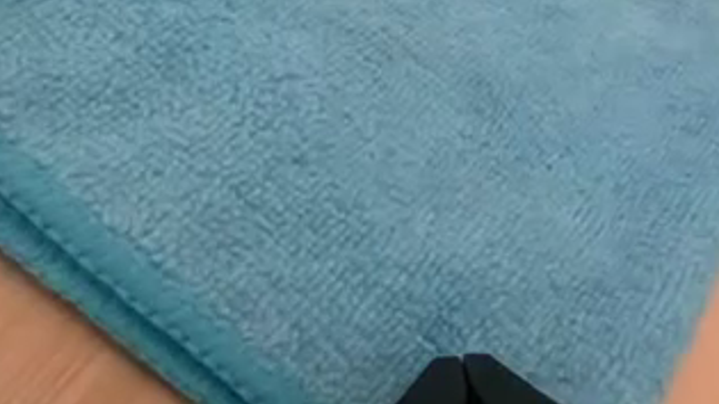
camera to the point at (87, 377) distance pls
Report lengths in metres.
About 0.097 metres.

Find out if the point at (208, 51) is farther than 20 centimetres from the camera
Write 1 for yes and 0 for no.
0

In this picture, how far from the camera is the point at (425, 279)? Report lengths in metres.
About 0.119 metres.

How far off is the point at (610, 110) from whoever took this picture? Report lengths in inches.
About 6.2 inches.

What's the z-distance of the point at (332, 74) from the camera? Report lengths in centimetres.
About 13.5 centimetres.

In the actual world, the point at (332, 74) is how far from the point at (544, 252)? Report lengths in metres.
About 0.050 metres.

